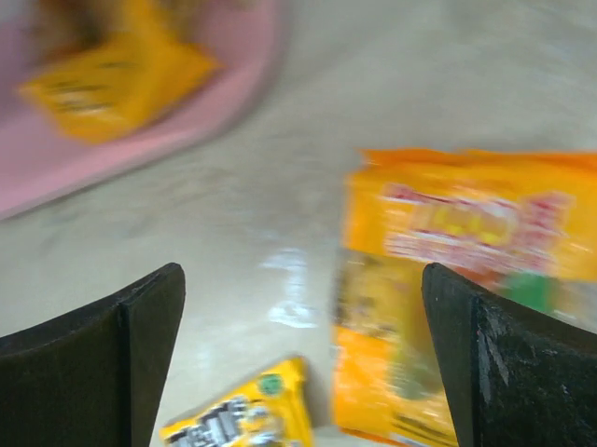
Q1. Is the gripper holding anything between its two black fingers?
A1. No, there is nothing held between the fingers.

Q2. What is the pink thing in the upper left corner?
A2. A pink bowl or tray

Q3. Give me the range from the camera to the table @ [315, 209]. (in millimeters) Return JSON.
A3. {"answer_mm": 295}

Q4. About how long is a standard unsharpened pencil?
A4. A standard unsharpened pencil is about 19 centimetres, or 7.5 inches, long.

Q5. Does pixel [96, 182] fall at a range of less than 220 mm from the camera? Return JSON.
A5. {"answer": false}

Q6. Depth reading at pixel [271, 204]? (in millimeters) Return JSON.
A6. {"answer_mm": 307}

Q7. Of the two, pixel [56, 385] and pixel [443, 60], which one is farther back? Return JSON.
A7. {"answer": "pixel [443, 60]"}

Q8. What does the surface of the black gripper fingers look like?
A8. Fine, ridged or grainy texture

